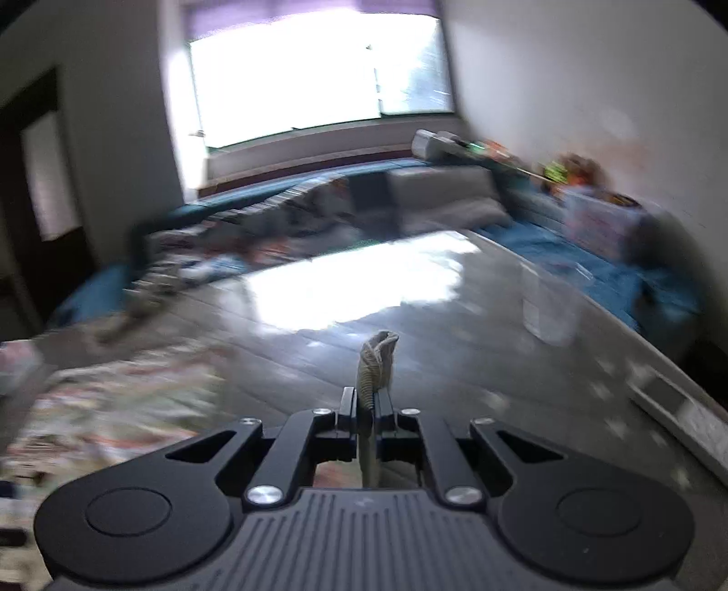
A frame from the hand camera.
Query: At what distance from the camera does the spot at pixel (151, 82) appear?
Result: 1.31 meters.
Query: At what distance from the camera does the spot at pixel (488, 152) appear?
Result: 1.89 meters.
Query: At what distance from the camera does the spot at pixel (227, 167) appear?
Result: 2.14 meters.
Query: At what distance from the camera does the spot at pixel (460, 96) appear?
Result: 2.27 meters.
